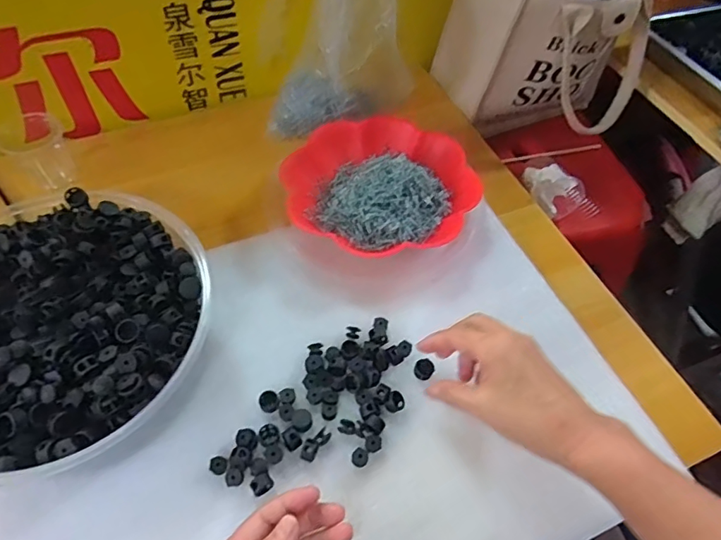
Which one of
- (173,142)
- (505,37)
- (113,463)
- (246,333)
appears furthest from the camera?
(173,142)

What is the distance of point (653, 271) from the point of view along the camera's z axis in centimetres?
105.1

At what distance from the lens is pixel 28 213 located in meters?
0.589

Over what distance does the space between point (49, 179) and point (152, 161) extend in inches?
4.81

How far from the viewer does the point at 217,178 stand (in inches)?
26.78

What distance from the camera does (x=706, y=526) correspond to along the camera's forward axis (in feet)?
1.021

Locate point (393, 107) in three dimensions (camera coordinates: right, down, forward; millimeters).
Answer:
(46, -226, 708)

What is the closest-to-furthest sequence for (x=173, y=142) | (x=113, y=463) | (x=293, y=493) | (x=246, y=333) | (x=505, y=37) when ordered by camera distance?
(x=293, y=493) → (x=113, y=463) → (x=246, y=333) → (x=505, y=37) → (x=173, y=142)

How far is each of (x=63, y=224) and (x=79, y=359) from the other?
135 mm

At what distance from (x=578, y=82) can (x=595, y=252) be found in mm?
237

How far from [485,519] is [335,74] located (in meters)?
0.470

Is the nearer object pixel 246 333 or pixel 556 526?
pixel 556 526

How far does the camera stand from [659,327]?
3.534 feet

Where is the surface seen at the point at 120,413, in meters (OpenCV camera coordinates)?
(-0.171, 0.102, 0.362)

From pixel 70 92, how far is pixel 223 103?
0.189m

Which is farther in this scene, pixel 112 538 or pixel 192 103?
pixel 192 103

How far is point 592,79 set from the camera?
2.490 feet

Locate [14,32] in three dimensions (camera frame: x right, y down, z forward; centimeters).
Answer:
(-37.7, -26.0, 55.6)

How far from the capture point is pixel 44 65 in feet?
1.946

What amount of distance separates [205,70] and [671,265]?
92.9 centimetres

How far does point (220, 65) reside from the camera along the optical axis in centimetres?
67.4

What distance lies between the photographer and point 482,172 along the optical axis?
66.8cm

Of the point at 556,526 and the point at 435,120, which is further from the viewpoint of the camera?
the point at 435,120
